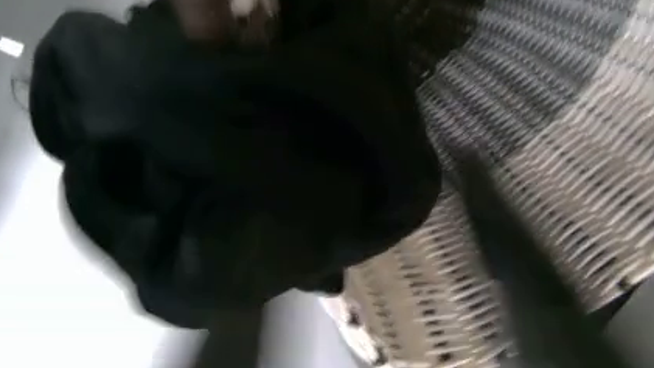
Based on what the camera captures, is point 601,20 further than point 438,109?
No

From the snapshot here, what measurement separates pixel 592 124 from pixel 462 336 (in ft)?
0.608

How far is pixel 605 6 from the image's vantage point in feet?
1.238

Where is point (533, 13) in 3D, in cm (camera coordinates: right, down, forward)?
(18.5, -15.3, 43.7)

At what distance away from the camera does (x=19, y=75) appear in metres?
0.538

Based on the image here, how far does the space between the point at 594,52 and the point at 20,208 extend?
2.081 ft

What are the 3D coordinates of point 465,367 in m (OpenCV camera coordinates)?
(0.086, 0.114, 0.313)

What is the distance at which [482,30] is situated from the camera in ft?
1.594

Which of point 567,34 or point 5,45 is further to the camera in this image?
point 5,45

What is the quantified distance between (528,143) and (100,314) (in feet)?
2.014

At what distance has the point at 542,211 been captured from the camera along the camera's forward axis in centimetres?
36.3

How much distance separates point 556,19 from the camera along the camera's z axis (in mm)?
415

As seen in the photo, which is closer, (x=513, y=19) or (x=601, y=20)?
(x=601, y=20)

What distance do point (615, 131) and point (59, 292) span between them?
67.8cm

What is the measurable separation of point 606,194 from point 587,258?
1.91 inches

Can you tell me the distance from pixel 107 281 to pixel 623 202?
0.636 metres

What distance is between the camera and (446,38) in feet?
1.702

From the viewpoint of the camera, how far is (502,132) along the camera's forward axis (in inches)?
16.65

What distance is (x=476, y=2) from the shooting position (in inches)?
19.51

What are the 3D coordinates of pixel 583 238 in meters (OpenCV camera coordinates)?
(0.172, 0.036, 0.333)

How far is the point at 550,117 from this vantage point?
397 mm
